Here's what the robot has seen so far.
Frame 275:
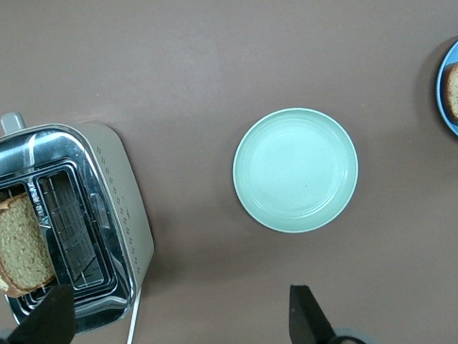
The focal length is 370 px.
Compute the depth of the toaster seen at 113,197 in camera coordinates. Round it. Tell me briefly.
Roughly 43 cm from the viewpoint.
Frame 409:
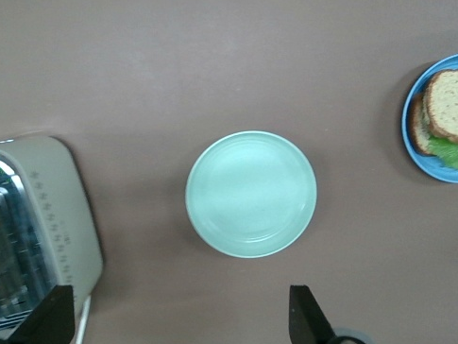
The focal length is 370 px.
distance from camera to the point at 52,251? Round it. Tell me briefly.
Estimated at 40 cm.
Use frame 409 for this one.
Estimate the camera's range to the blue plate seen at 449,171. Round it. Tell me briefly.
Estimated at 60 cm.
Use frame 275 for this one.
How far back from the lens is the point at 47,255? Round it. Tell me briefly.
44 cm or so.
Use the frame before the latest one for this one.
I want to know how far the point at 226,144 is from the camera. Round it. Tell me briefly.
59 cm from the camera.
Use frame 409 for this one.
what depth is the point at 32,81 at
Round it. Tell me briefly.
It's 52 cm away.
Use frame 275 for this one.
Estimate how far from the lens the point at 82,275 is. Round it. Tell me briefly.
Close to 43 cm.
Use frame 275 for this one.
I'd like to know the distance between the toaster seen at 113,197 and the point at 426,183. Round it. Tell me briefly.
50 cm or so.
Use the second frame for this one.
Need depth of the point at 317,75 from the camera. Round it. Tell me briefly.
Maybe 56 cm.
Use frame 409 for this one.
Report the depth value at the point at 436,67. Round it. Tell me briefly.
Looks like 56 cm.
